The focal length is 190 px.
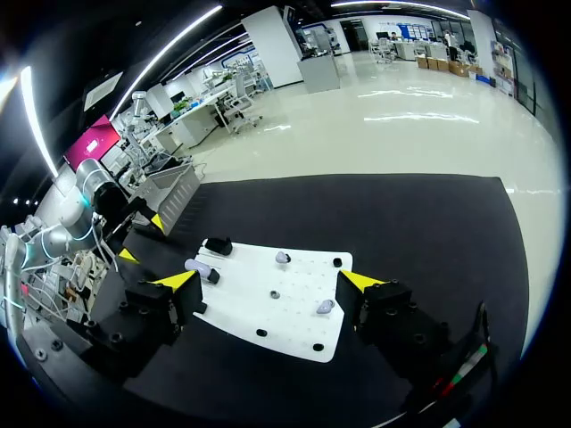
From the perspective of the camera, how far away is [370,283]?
0.082 meters

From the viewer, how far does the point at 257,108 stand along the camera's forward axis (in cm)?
376.8

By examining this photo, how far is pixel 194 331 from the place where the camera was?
253 mm

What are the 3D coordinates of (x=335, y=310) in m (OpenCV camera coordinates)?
(0.077, 0.132, 0.208)

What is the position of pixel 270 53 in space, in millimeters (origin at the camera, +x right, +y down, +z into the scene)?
(-103, -3987, 3626)

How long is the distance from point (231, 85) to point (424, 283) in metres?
4.426

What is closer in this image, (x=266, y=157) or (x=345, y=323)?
(x=345, y=323)

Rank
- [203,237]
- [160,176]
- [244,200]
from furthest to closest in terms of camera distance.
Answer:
[160,176] → [244,200] → [203,237]

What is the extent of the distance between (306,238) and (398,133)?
1.909m

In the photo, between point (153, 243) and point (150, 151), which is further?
point (150, 151)

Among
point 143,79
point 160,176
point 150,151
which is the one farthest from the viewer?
point 143,79

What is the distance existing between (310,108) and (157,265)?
303.8 cm

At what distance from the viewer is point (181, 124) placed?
319.5cm

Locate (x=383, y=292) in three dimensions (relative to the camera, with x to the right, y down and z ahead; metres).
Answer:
(0.048, 0.038, 0.068)

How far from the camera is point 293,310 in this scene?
0.752 ft

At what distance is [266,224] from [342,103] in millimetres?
2861

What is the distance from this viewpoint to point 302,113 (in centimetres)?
266.6

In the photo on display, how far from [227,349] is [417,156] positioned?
1.775m

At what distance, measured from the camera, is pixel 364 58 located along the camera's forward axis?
14.127 feet

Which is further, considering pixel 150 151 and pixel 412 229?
pixel 150 151

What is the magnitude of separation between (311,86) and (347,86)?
2.405 ft

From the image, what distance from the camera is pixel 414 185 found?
28.1 cm

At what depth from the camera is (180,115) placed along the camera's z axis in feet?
11.127
